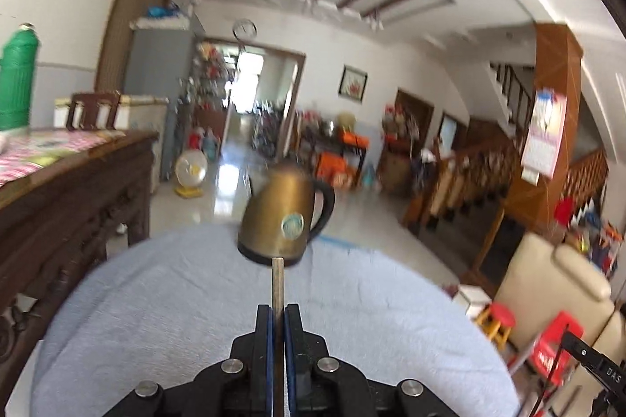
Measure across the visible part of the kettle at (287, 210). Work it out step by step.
Physical size: about 21.8 cm
Edge pixels: (257, 262), (309, 175)
Size in pixels = sqrt((309 - 257)^2 + (262 - 175)^2) = 101 px
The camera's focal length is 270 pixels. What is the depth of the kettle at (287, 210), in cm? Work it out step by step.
Depth = focal length * physical size / size in pixels = 270 * 21.8 / 101 = 58.3 cm
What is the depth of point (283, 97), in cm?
427.3
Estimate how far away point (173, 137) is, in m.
2.596
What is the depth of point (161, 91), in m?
2.315
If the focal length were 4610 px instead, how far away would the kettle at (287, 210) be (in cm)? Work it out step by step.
Depth = focal length * physical size / size in pixels = 4610 * 21.8 / 101 = 995.0 cm
